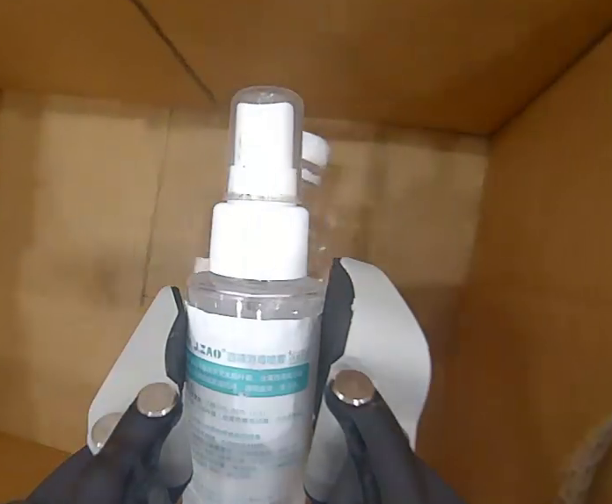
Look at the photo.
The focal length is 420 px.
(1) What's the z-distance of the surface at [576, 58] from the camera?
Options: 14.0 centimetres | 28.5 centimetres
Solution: 14.0 centimetres
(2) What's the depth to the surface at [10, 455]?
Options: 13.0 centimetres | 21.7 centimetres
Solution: 21.7 centimetres
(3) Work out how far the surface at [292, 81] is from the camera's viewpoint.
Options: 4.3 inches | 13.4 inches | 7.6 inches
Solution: 7.6 inches
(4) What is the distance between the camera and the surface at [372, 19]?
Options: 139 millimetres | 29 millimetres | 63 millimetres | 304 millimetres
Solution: 139 millimetres
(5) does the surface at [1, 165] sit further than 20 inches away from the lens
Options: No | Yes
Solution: No
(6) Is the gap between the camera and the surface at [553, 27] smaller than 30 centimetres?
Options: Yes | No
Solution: Yes
